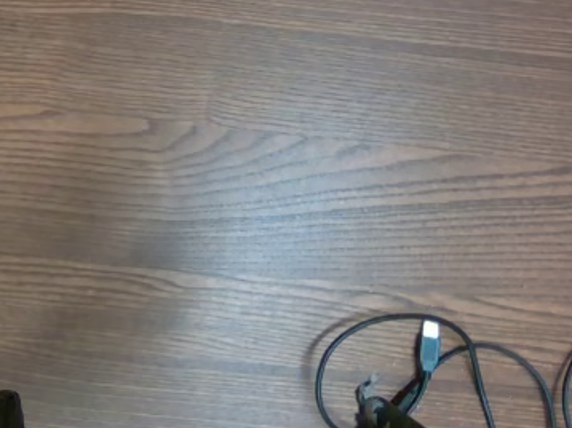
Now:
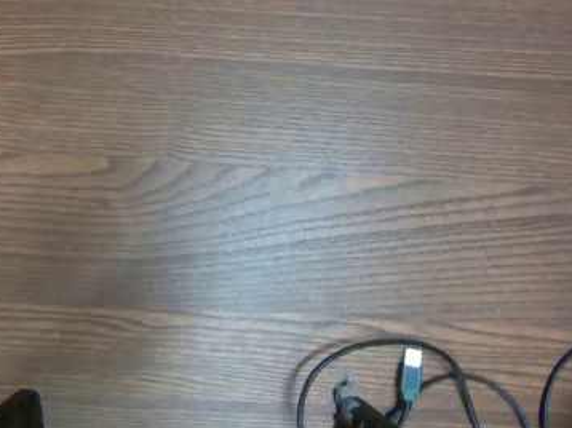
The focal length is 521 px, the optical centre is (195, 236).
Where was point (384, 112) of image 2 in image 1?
[422, 86]
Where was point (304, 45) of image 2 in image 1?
[346, 16]
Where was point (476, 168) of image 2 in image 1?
[511, 145]
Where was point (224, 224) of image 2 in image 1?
[260, 190]
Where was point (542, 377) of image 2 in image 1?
[565, 354]
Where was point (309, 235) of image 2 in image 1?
[342, 205]
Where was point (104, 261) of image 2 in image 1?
[141, 221]
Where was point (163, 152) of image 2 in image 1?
[203, 116]
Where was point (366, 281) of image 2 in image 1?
[397, 253]
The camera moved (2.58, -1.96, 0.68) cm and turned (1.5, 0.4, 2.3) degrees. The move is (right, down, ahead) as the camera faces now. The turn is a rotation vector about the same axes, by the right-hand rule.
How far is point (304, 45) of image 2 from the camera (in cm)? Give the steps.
Same point in image 1: (346, 16)
Lens distortion: small
Without the rotation = (346, 16) rotated by (-1.5, -0.4, -2.3) degrees = (332, 27)
Disparity in x = 332 - 304 = 28 px
Pixels from centre = 332 - 195 = 137 px
Depth = (focal length * move right - pixels from centre * move ahead) / disparity = (521 * 2.58 - 137 * 0.68) / 28 = (1344.18 - 93.16) / 28 = 1251.02 / 28 = 44.7 cm
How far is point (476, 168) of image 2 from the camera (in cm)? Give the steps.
Same point in image 1: (511, 145)
Lens distortion: small
Without the rotation = (511, 145) rotated by (-1.5, -0.4, -2.3) degrees = (501, 147)
Disparity in x = 501 - 476 = 25 px
Pixels from centre = 501 - 195 = 306 px
Depth = (focal length * move right - pixels from centre * move ahead) / disparity = (521 * 2.58 - 306 * 0.68) / 25 = (1344.18 - 208.08) / 25 = 1136.1 / 25 = 45.4 cm
